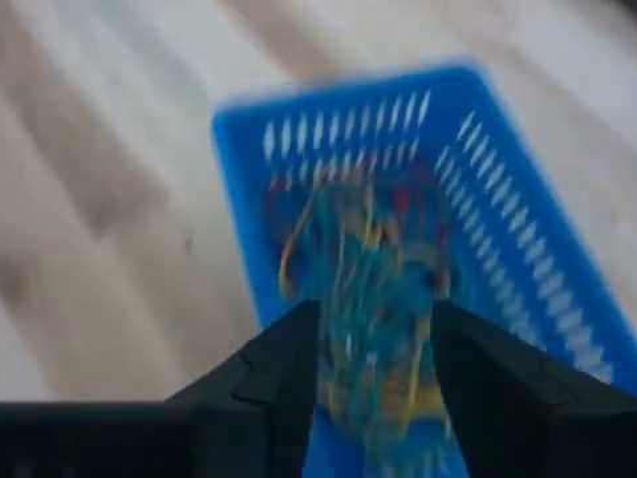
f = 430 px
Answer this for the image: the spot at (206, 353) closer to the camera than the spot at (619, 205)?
Yes.
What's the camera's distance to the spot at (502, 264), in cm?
18.4
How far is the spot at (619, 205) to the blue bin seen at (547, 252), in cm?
10.2
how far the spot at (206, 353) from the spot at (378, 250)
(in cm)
8.6
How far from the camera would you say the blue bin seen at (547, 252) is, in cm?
15.9
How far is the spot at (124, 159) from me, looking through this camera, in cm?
21.9
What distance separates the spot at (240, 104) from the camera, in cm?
16.3
